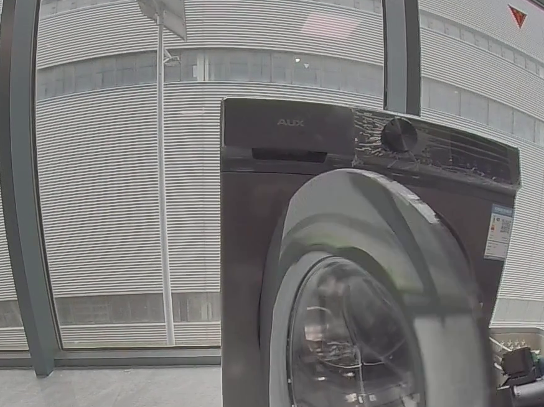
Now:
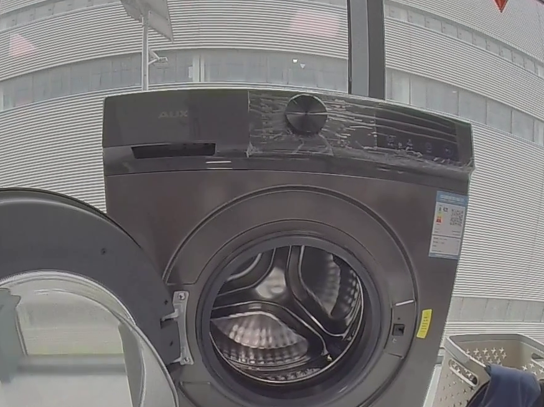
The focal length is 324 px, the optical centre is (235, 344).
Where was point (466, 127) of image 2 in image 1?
[515, 152]
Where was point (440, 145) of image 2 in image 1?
[497, 166]
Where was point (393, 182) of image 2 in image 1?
[461, 197]
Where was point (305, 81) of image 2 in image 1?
[345, 90]
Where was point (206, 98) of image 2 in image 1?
[318, 111]
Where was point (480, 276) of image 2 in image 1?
hidden
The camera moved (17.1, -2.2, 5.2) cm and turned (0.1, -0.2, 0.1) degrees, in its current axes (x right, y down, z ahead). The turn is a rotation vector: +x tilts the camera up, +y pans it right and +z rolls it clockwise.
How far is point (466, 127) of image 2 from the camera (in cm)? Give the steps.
In image 1: (515, 152)
Lens distortion: too large to triangulate
Depth by eye ≈ 39.2 cm
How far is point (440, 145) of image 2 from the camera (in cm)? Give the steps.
In image 1: (497, 166)
Lens distortion: too large to triangulate
Depth by eye ≈ 40.1 cm
